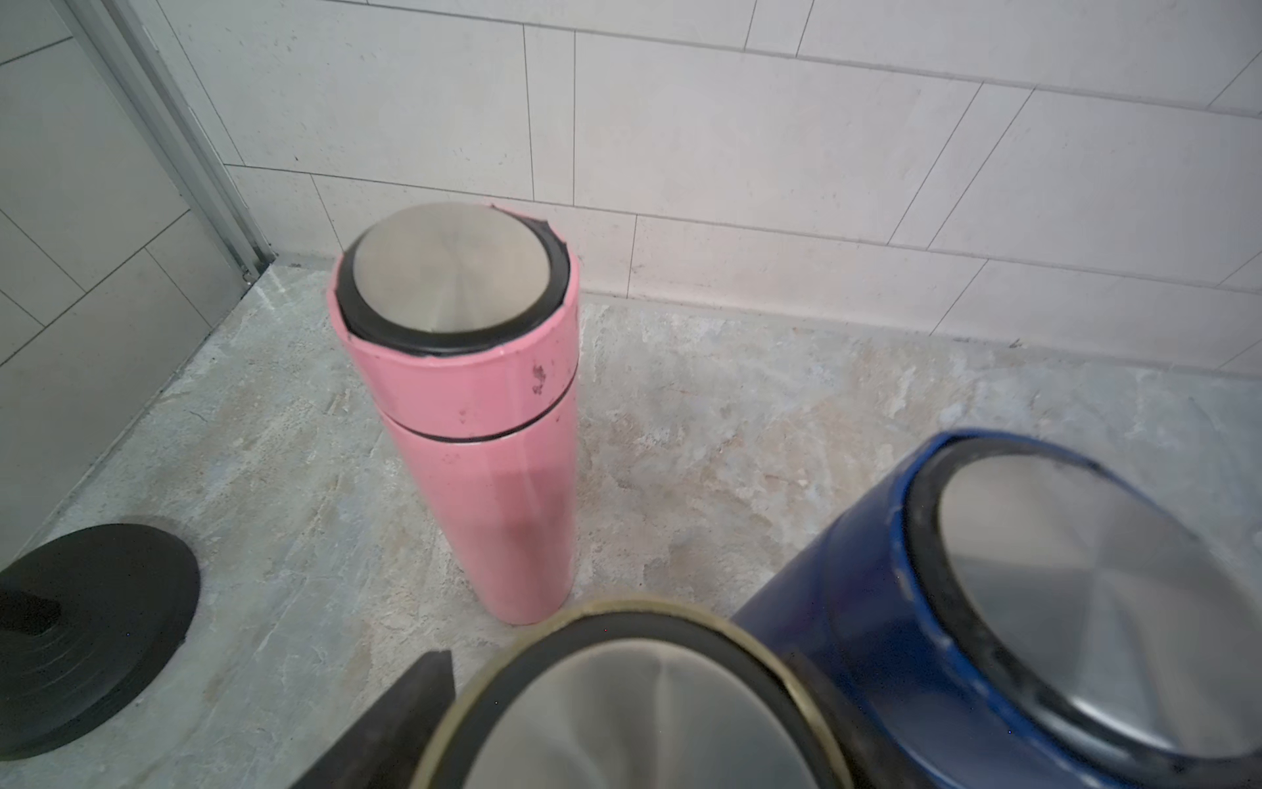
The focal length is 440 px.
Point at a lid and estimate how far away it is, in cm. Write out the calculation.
Position in the image: (453, 275)
Endpoints: (338, 279), (568, 279)
Apparent size = 568 - 338 = 230 px
Real size ~ 5.4 cm
Depth = focal length * real size / apparent size = 440 * 5.4 / 230 = 10.3 cm
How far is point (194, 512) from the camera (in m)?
0.294
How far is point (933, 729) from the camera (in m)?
0.076
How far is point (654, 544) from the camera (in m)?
0.302
